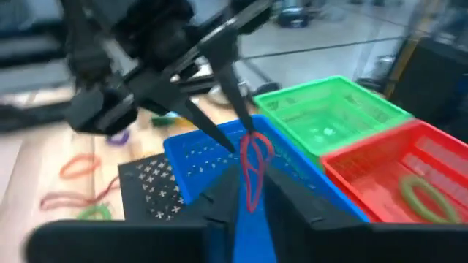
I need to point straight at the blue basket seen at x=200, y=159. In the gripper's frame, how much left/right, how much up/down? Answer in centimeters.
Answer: Left 4.4 centimetres, down 6.0 centimetres
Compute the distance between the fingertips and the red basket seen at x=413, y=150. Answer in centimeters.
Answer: Approx. 25.8 centimetres
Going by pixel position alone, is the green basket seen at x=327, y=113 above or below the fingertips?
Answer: Above
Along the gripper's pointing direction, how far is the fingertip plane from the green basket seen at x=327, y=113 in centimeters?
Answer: Approx. 25.6 centimetres
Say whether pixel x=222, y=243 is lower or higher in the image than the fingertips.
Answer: Lower
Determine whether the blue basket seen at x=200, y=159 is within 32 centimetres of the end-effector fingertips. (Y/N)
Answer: Y
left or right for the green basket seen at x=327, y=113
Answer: Right
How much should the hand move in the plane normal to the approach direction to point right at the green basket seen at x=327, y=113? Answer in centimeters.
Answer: Right 13.6 centimetres, down 4.4 centimetres
